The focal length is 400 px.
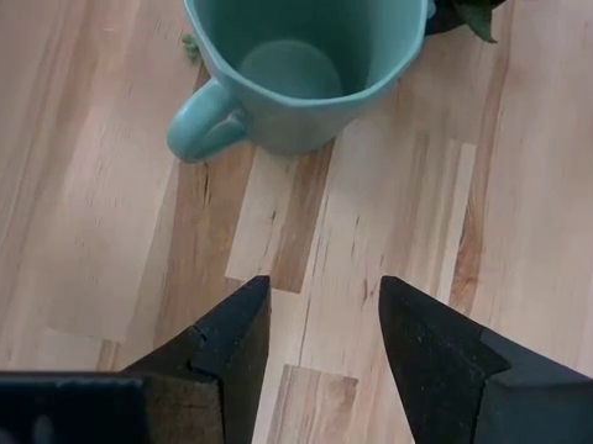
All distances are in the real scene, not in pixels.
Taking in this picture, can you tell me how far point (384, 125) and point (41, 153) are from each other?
7.83 inches

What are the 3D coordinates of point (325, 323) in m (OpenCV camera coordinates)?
(0.017, 0.058, 0.228)

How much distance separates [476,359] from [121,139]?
0.219 m

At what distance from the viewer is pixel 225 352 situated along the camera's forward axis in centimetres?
6.4

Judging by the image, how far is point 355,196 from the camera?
238 millimetres

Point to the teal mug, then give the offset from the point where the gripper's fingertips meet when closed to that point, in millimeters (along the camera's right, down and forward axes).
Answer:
[290, 68], offset (-13, -111, 128)

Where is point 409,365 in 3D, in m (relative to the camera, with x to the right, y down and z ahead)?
(0.024, 0.031, 0.086)

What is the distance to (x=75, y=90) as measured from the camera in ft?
0.745

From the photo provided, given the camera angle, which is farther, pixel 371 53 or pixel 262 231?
pixel 262 231

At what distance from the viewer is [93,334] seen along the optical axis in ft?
0.706

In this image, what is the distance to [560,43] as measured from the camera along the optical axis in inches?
10.31

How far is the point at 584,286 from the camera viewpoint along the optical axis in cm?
24.7

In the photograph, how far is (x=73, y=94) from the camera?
0.227 metres

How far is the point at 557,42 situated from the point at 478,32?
5.16 inches

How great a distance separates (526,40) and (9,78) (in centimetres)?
31.7

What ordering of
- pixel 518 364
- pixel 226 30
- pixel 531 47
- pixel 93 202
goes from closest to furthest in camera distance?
pixel 518 364, pixel 226 30, pixel 93 202, pixel 531 47

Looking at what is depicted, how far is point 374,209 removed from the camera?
238mm

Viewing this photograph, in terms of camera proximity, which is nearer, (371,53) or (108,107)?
(371,53)
